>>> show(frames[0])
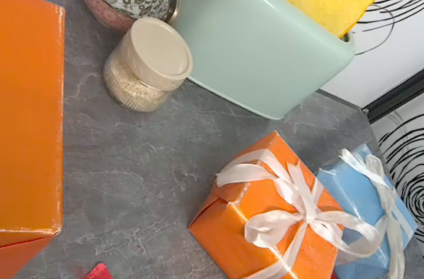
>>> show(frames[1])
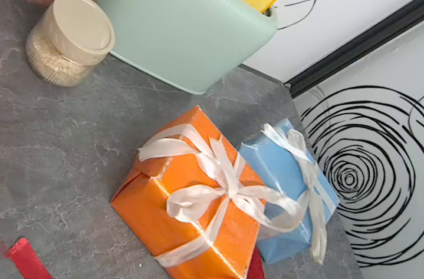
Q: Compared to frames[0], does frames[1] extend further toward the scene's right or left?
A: right
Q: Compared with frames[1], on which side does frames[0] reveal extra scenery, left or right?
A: left
